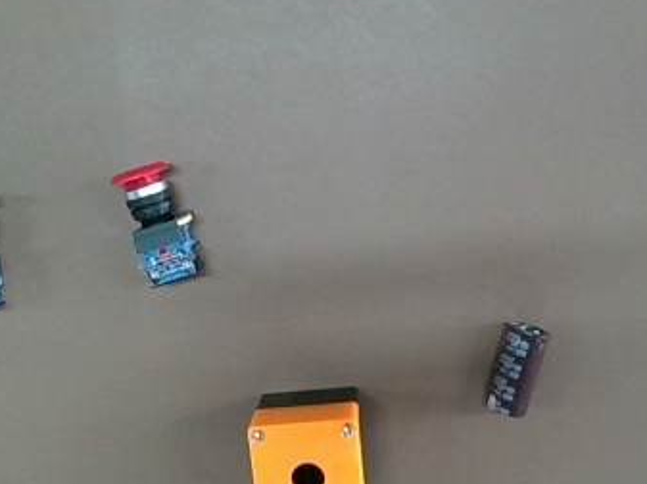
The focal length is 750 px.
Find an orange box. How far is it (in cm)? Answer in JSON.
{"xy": [306, 448], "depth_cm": 48.6}
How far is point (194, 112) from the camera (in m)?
0.50
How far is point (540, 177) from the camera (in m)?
0.51
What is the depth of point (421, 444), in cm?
55.0
